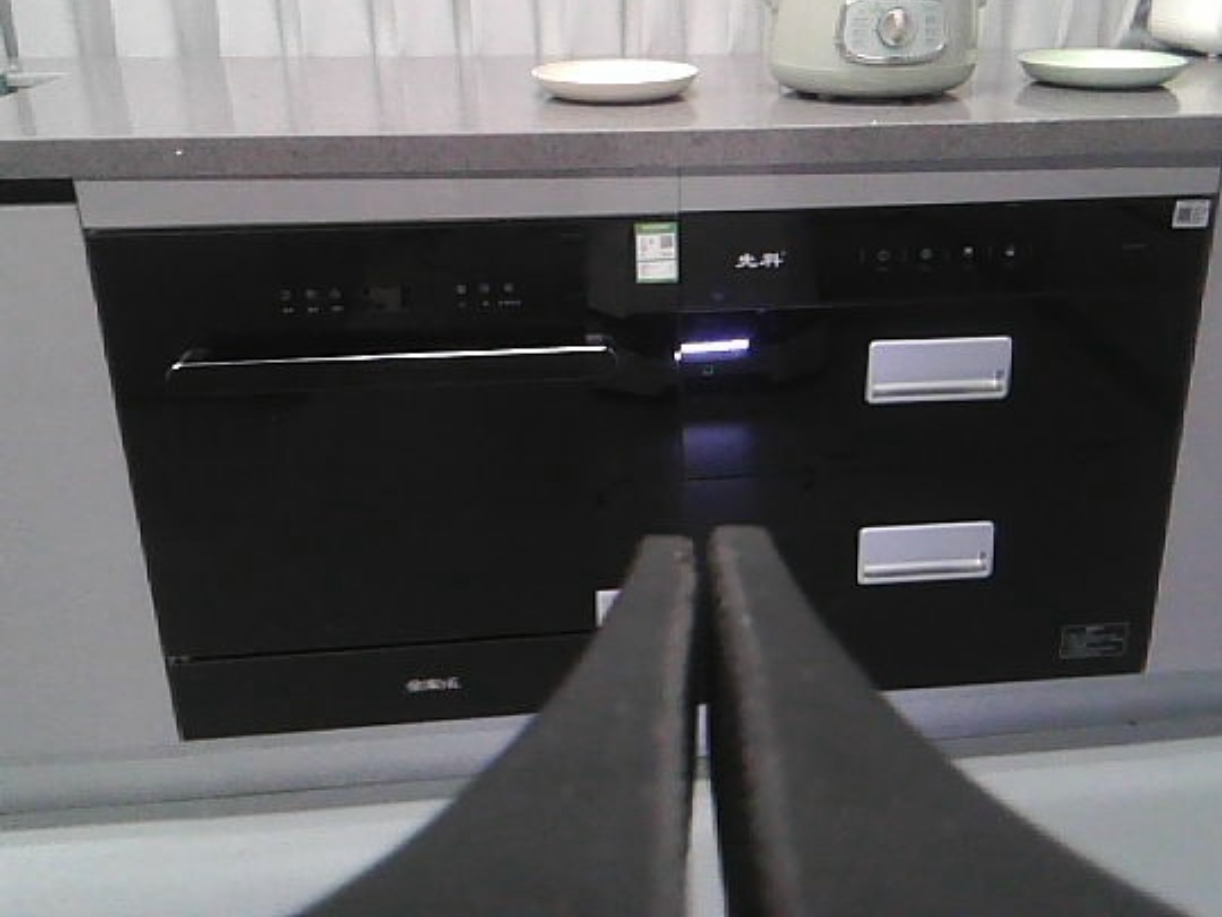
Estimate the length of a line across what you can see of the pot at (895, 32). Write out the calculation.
Actual size ≈ 23.1 cm
Opposite edges: (771, 34), (977, 32)
Apparent size = √((977 − 771)² + (34 − 32)²) = 206 px
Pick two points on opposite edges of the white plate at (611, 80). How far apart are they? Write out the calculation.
Actual size ≈ 17.4 cm
Opposite edges: (537, 80), (691, 80)
Apparent size = 691 − 537 = 154 px
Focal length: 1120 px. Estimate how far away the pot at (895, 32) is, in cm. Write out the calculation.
Distance from the camera = focal length × actual size / apparent size = 1120 × 23.1 / 206 = 125.6 cm
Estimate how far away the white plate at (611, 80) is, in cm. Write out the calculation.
Distance from the camera = focal length × actual size / apparent size = 1120 × 17.4 / 154 = 126.5 cm
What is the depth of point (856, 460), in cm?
129.2
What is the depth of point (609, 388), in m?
1.222
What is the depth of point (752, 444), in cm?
126.9
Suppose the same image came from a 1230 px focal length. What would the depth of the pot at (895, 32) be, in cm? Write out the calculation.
Distance from the camera = focal length × actual size / apparent size = 1230 × 23.1 / 206 = 137.9 cm
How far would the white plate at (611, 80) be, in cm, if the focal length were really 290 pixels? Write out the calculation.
Distance from the camera = focal length × actual size / apparent size = 290 × 17.4 / 154 = 32.8 cm
